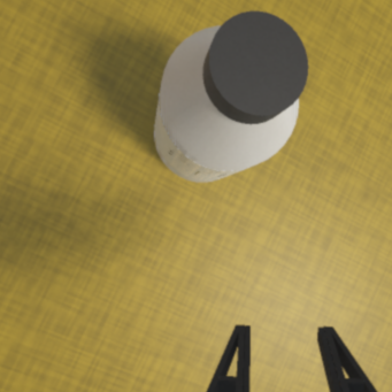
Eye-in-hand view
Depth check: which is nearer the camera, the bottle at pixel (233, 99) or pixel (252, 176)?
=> The closer one is the bottle at pixel (233, 99).
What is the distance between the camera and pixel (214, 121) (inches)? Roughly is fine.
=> About 6 inches from the camera.
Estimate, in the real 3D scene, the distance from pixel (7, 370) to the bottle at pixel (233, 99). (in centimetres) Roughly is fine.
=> Just about 20 centimetres.
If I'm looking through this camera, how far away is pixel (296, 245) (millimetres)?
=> About 255 millimetres.
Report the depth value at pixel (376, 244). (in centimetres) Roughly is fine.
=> Maybe 26 centimetres.
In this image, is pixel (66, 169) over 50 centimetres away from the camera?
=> no
